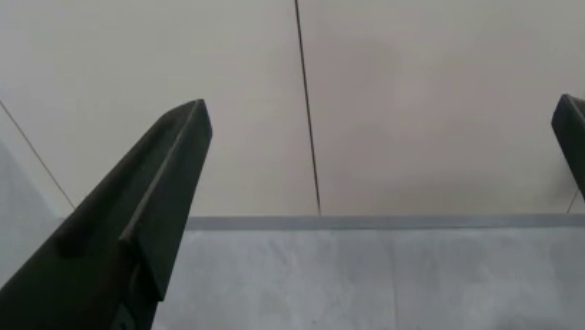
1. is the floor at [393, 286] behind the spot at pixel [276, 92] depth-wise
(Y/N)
Y
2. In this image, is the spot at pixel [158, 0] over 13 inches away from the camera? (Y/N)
Y
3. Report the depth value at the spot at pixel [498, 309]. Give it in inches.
28.1 inches
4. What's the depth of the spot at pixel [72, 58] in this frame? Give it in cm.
55.7 centimeters
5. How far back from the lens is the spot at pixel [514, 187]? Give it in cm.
68.0 centimeters
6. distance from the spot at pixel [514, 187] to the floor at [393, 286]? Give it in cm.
25.0 centimeters
